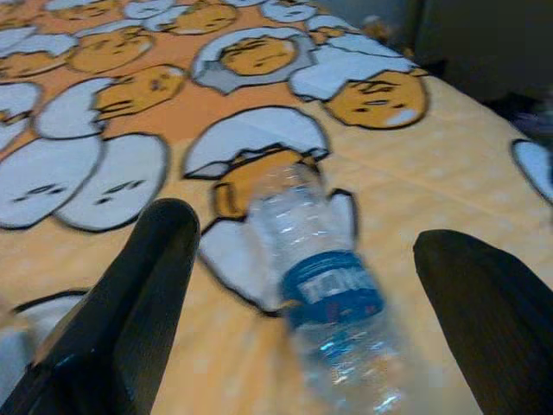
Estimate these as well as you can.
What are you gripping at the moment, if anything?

Nothing is gripped; the fingers are open with a clear plastic bottle between them.

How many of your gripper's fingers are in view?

Two of the fingers are in view.

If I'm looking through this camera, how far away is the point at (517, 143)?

approximately 32.0cm

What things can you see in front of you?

Plastic bottle with blue label, egg-print fabric, two black gripper fingers

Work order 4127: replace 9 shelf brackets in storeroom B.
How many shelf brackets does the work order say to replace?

9 shelf brackets

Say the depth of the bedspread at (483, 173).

approximately 29.3cm

